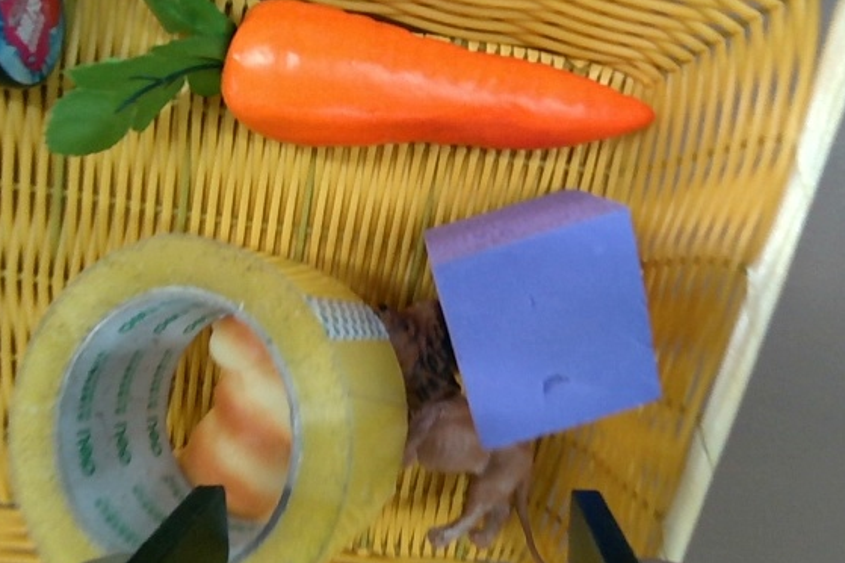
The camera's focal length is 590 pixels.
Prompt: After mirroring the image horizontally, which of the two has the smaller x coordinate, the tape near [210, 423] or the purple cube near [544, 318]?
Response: the purple cube

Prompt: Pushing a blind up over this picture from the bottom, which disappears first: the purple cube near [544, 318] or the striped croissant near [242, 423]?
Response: the striped croissant

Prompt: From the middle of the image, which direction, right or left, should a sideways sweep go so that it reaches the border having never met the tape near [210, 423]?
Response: right

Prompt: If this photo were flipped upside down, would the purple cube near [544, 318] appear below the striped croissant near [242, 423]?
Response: yes

